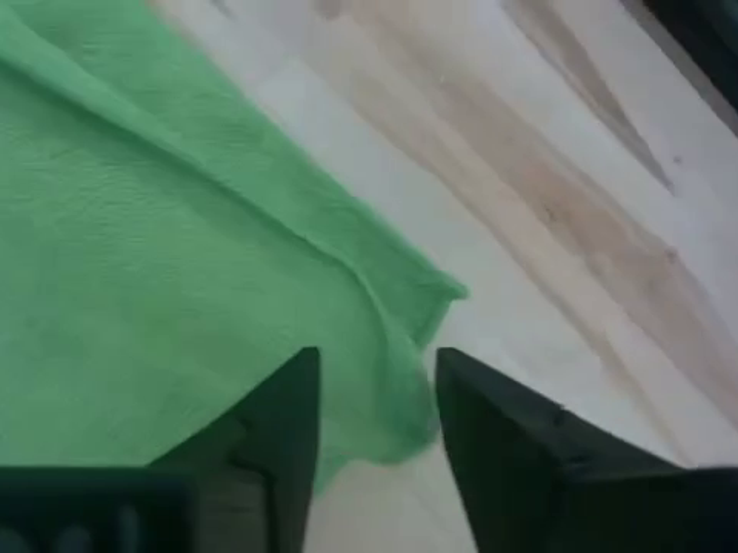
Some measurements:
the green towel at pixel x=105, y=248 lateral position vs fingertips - 7.6cm left
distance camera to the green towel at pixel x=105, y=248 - 14.4cm
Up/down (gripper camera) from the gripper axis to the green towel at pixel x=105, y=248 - Up
